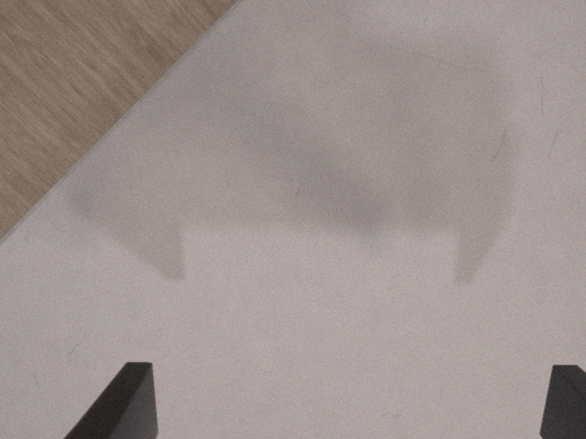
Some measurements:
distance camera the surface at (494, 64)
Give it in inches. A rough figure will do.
6 inches
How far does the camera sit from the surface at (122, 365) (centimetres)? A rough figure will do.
18 centimetres
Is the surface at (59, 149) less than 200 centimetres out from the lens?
yes
